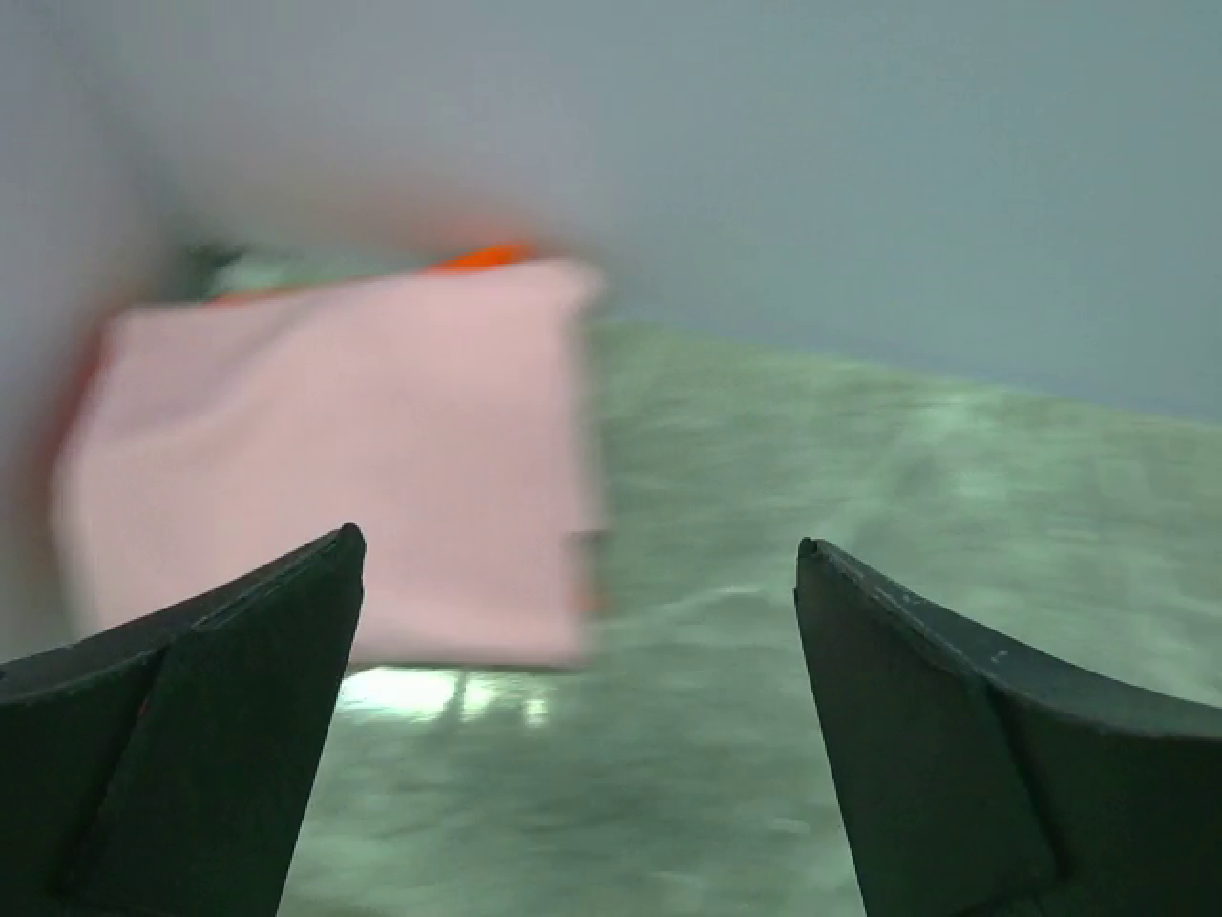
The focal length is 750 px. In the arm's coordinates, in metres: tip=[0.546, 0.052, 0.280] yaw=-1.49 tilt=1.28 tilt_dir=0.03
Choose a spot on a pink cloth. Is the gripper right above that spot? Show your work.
Pink cloth: at (405, 409)
Where the gripper would land: (520, 686)
Error right in the image ≈ -0.065 m
Error up in the image ≈ 0.122 m
Image right, in the arm's axes = (cos(yaw), sin(yaw)) = (cos(-1.49), sin(-1.49)) = (0.081, -0.997)
Image up, in the arm's axes = (-sin(yaw), cos(yaw)) = (0.997, 0.081)
Move = error right × image right + error up × image up = -0.065 × (0.081, -0.997) + 0.122 × (0.997, 0.081) = (0.116, 0.075) m
New position = tip + move = (0.546, 0.052) + (0.116, 0.075) = (0.662, 0.127) m
Distance to move = √(0.116² + 0.075²) = 0.138 m
Lined up (within 0.02 m)? 0.138 ≥ 0.02, so no
